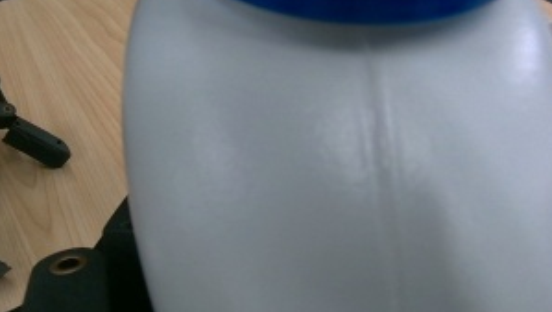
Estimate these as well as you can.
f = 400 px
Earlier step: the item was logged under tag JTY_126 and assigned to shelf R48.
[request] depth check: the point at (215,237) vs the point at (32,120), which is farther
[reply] the point at (32,120)
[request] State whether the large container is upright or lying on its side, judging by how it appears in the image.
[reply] It appears to be upright, with its blue top at the upper edge of the image.
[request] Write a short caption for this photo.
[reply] Close-up of a pale container on a wooden surface
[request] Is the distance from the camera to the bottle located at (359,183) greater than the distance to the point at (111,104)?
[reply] no
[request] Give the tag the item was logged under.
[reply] JTY_126
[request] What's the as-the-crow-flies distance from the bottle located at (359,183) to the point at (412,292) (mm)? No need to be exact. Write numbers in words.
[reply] seventeen millimetres
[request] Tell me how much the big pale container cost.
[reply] The photo doesn't show its price, so I can't tell.
